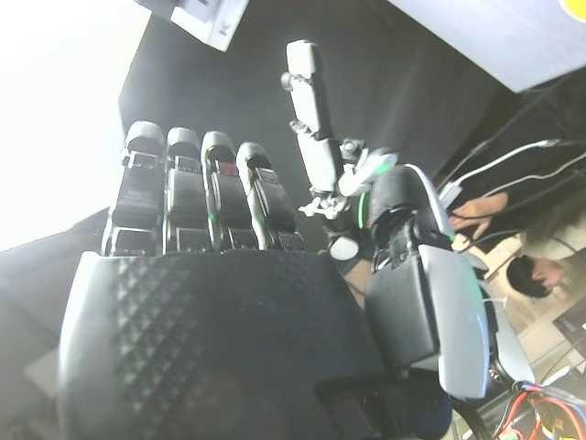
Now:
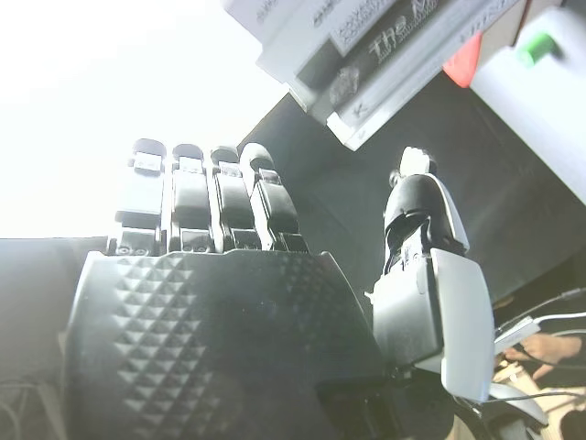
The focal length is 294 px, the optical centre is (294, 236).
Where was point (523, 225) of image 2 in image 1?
[432, 104]
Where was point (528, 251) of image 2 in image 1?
[443, 128]
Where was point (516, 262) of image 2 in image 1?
[435, 141]
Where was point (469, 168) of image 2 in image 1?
[369, 61]
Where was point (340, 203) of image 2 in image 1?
[258, 135]
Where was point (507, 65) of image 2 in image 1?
out of view
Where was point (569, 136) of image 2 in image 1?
out of view
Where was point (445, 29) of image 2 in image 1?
out of view
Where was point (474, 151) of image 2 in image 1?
[369, 42]
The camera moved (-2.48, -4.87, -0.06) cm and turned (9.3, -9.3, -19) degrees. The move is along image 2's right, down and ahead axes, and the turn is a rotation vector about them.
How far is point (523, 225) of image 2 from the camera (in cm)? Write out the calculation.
Match in image 1: (432, 104)
Lens distortion: too large to triangulate
Depth ≈ 76.7 cm
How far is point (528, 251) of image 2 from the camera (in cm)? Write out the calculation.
Match in image 1: (443, 128)
Lens distortion: too large to triangulate
Depth ≈ 78.4 cm
